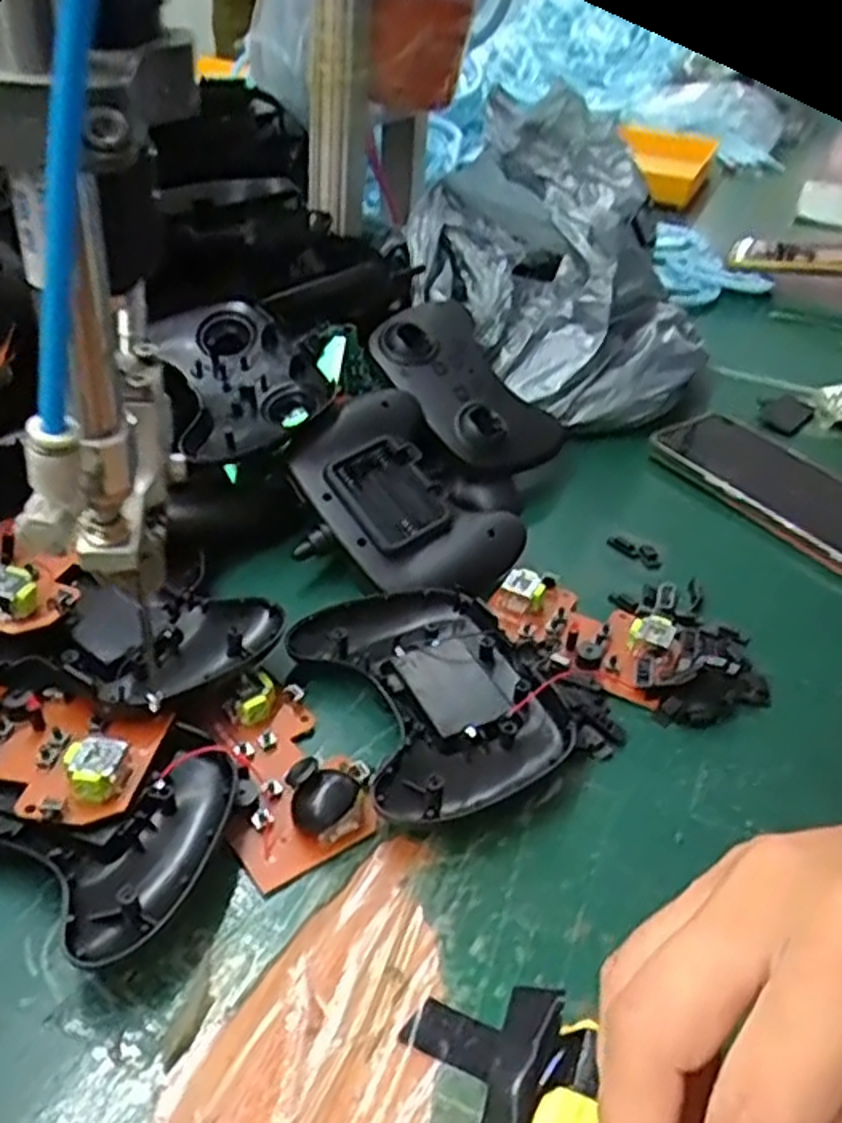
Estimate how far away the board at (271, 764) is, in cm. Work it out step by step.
Edge pixels: (226, 702), (319, 865)
True size ≈ 7.2 cm
Size in pixels = √((319 - 226)² + (865 - 702)²) = 188 px
Focal length ≈ 900 px
Depth = focal length · true size / size in pixels = 900 · 7.2 / 188 = 34.5 cm
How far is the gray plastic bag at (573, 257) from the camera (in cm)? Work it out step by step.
Edge pixels: (448, 173), (685, 394)
True size ≈ 21.3 cm
Size in pixels = √((685 - 448)² + (394 - 173)²) = 324 px
Depth = focal length · true size / size in pixels = 900 · 21.3 / 324 = 59.2 cm
